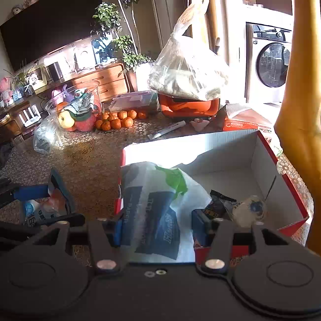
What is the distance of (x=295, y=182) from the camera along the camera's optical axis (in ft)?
1.147

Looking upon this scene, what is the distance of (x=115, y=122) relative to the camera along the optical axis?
615mm

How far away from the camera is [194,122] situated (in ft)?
1.820

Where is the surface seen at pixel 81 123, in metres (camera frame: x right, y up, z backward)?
(-0.285, 0.136, -0.615)

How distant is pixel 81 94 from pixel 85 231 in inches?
28.11

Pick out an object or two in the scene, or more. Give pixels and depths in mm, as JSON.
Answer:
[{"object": "tissue pack", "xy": [155, 210], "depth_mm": 109}]

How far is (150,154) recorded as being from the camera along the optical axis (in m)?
0.369

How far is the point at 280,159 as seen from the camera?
40.7 cm

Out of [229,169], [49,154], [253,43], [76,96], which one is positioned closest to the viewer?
[229,169]

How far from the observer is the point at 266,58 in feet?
4.185

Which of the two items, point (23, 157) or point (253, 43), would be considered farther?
point (253, 43)

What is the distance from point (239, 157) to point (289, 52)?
179.1 cm

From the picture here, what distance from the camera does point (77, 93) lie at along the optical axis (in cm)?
66.3

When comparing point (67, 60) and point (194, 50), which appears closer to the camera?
point (194, 50)

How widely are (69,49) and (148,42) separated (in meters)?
0.877

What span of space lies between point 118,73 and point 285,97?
58.92 inches

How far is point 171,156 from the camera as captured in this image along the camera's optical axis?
14.83 inches

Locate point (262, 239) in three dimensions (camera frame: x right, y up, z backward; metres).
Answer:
(0.045, -0.034, -0.067)
